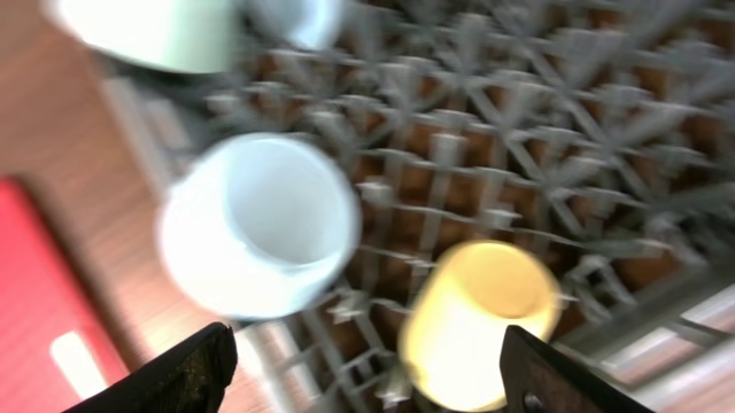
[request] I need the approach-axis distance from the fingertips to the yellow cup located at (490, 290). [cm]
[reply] The axial distance from the jaws to the yellow cup located at (490, 290) is 7.7 cm.
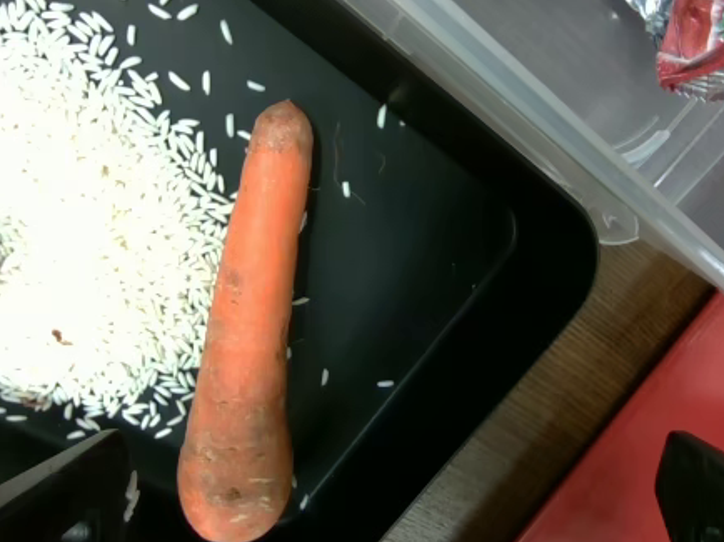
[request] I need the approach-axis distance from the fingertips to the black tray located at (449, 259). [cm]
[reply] The axial distance from the jaws to the black tray located at (449, 259) is 10.8 cm.
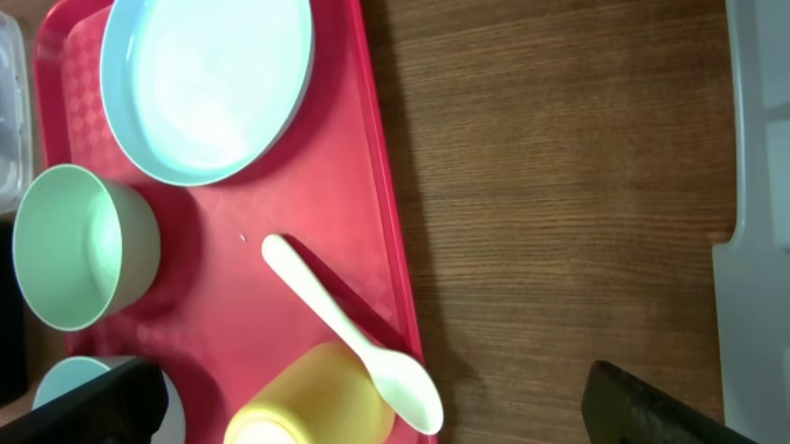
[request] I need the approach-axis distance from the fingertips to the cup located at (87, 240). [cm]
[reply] The axial distance from the jaws to the cup located at (87, 240) is 25.2 cm.
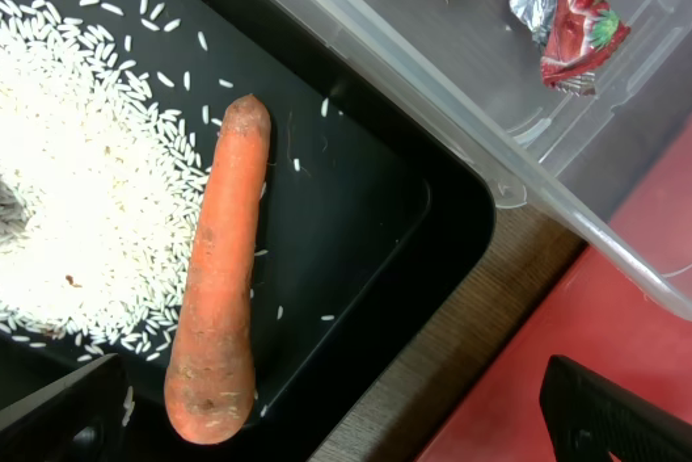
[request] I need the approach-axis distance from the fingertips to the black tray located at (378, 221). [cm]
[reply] The axial distance from the jaws to the black tray located at (378, 221) is 10.8 cm.
